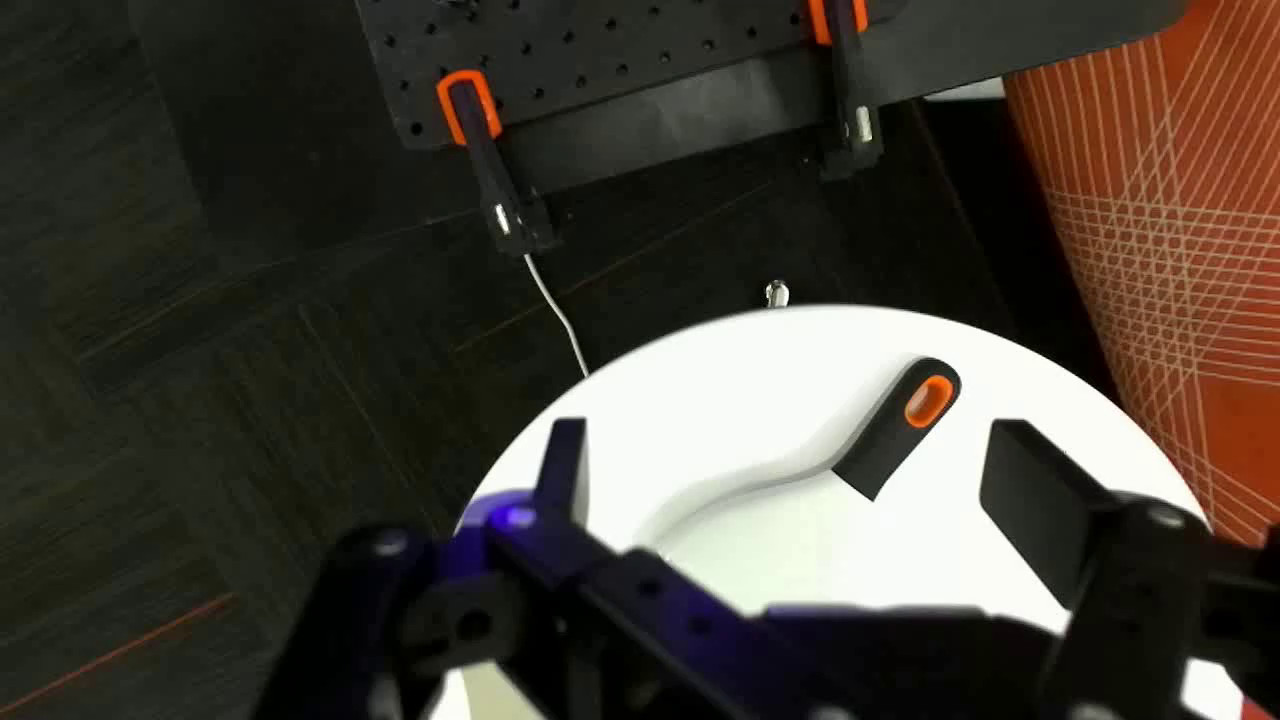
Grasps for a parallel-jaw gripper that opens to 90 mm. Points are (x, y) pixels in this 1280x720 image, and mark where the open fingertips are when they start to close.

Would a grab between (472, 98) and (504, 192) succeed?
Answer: No

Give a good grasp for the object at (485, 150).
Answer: [[461, 170], [517, 148]]

